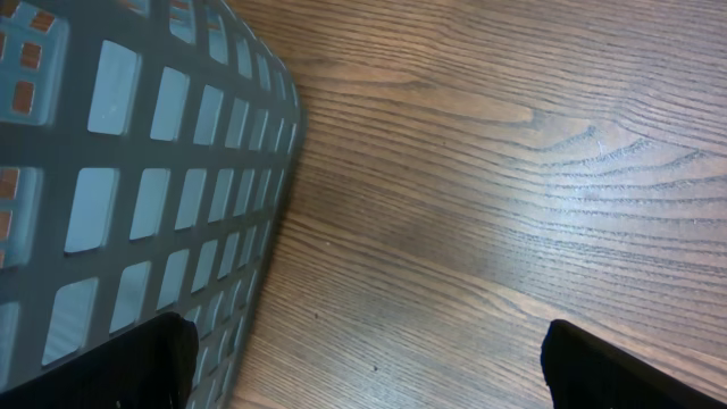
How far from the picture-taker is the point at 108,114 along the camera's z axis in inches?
4.09

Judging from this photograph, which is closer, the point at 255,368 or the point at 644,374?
the point at 644,374

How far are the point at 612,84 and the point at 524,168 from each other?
0.246ft

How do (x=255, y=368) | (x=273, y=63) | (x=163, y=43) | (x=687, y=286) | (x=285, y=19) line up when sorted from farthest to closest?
(x=255, y=368)
(x=285, y=19)
(x=687, y=286)
(x=273, y=63)
(x=163, y=43)

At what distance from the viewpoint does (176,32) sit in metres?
0.122

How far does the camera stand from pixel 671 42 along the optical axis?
0.226m

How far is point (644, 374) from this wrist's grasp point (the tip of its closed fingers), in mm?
60

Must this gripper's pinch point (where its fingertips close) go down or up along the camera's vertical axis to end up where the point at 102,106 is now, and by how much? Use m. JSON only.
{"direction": "up", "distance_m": 0.061}

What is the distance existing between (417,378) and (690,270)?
195 mm

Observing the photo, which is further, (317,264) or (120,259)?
(317,264)

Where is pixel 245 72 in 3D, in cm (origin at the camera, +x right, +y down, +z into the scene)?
(-5.5, -6.2, 17.0)

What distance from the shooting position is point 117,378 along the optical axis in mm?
70

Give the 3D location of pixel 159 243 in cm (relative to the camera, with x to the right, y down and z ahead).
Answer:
(-7.9, 1.5, 14.1)

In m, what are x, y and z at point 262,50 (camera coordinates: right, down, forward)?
(-0.056, -0.086, 0.203)

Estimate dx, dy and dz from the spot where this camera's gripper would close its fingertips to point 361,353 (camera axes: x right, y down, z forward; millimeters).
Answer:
(-1, 83, 194)

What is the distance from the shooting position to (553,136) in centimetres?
24.6

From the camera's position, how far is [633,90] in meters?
0.232

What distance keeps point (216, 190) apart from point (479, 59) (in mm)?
195

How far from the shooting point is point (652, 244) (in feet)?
0.771

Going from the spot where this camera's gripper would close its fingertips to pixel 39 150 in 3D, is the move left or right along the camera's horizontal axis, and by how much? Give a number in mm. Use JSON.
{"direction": "left", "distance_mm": 77}

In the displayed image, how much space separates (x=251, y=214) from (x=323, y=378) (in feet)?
0.536

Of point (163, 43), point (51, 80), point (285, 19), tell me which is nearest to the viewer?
point (51, 80)

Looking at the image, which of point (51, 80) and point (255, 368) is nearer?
point (51, 80)

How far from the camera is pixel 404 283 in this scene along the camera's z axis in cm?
27.7

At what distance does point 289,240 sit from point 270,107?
0.420ft

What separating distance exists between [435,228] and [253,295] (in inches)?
5.67

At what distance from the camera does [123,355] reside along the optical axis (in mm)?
72
